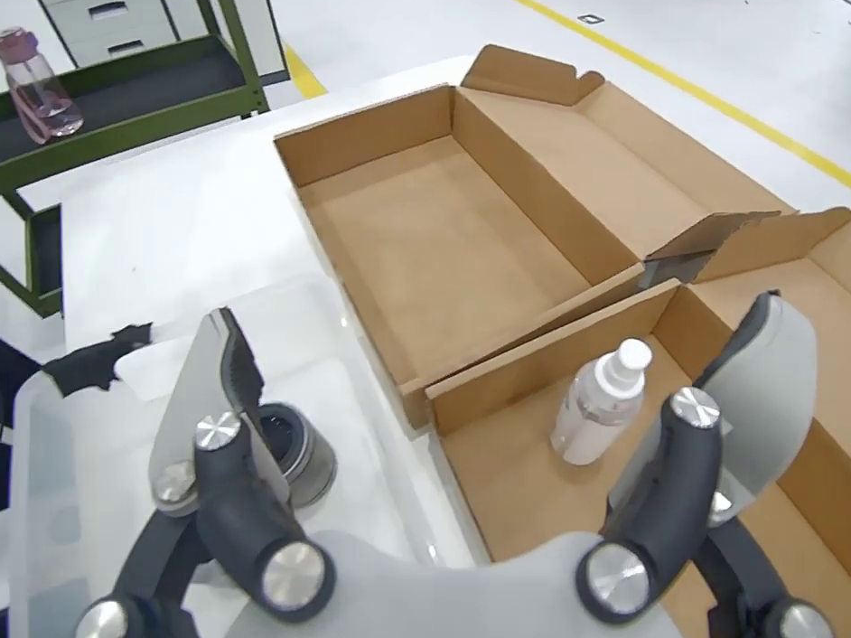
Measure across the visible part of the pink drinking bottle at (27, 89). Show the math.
True span ≈ 9.7 cm
Opposite edges: (12, 99), (54, 73)
Apparent span = √((54 − 12)² + (99 − 73)²) = 49 px
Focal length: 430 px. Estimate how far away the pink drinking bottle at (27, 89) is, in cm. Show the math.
Distance from the camera = focal length × true span ÷ apparent span = 430 × 9.7 ÷ 49 = 85.1 cm
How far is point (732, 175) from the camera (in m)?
0.48
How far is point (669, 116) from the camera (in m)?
1.64
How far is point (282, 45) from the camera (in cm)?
201.7
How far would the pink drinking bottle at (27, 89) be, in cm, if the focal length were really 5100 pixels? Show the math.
Distance from the camera = focal length × true span ÷ apparent span = 5100 × 9.7 ÷ 49 = 1009.6 cm
